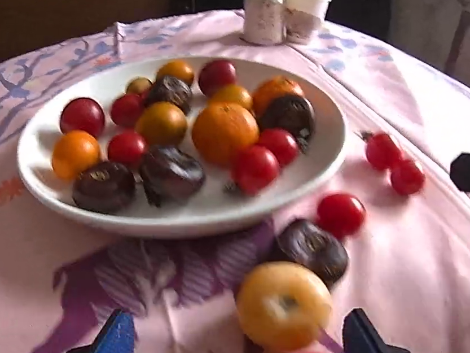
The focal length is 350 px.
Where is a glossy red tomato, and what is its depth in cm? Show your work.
Position in the image: (341, 213)
Edges: (320, 200), (360, 226)
Span in the image = √((360 − 320)² + (226 − 200)²) = 48 px
Actual span ≈ 3.0 cm
Depth = focal length × actual span / span in the image = 350 × 3.0 / 48 = 21.9 cm
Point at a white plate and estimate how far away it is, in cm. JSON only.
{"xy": [241, 213], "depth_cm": 17.4}
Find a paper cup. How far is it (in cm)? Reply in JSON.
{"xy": [303, 6], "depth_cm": 45.0}
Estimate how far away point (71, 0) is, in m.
0.87
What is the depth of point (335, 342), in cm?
16.6
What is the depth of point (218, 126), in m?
0.22
